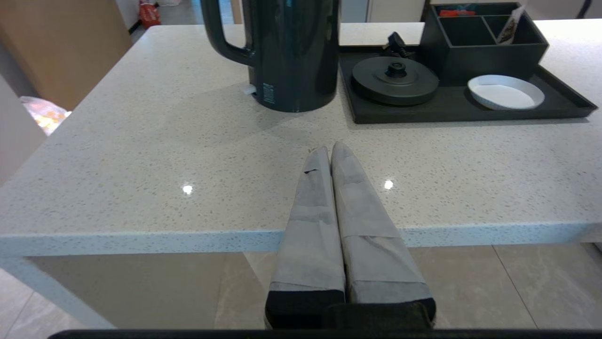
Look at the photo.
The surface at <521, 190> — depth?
around 35.4 centimeters
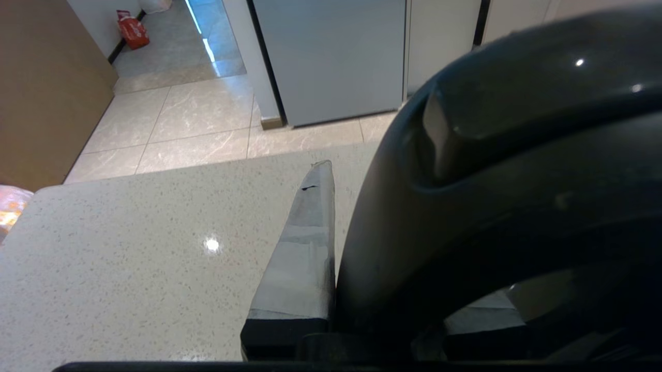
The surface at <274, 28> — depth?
around 134.2 centimeters
